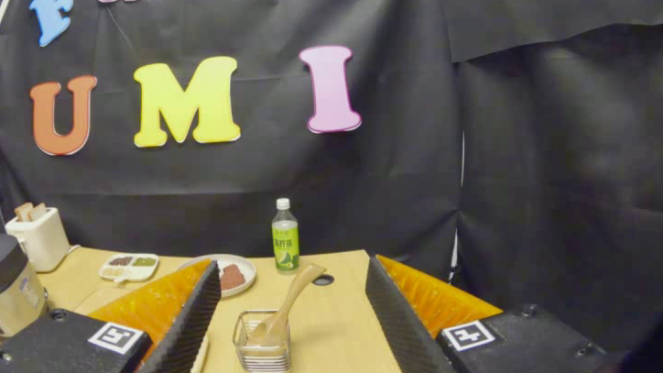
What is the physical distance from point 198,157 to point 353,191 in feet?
1.61

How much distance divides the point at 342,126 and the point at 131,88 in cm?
68.3

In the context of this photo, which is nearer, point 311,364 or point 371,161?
point 311,364

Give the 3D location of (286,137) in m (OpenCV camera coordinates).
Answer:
(-0.130, -0.162, 0.829)

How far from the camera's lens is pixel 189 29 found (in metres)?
0.71

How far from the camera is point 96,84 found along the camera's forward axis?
0.66 metres

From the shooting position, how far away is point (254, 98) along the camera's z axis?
79.9cm

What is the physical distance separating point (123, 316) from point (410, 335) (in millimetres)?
104

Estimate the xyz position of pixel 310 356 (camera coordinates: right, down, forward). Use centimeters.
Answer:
(-2.0, 31.1, 39.5)

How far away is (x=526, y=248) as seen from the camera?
0.70m

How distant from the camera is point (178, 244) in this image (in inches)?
32.63

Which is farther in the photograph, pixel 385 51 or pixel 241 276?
pixel 385 51

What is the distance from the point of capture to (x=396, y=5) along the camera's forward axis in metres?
0.79

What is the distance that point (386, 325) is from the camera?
0.395ft

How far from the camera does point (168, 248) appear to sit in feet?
2.71

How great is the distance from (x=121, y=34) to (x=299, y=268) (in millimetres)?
983

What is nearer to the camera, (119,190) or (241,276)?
(241,276)
